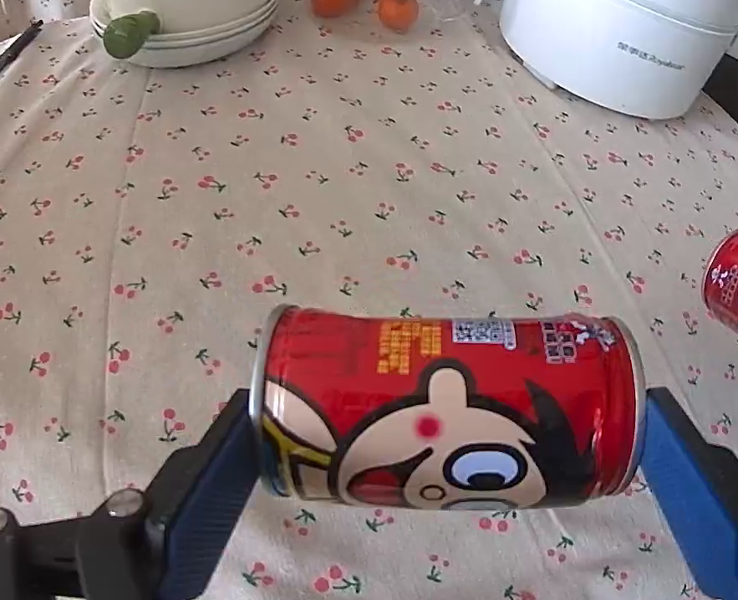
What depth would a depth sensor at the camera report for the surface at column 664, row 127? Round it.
16 inches
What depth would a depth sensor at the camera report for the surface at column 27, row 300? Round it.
9 inches
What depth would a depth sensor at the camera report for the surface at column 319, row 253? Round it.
11 inches
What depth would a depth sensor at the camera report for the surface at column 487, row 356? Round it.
4 inches
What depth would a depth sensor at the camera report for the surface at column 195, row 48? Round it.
13 inches
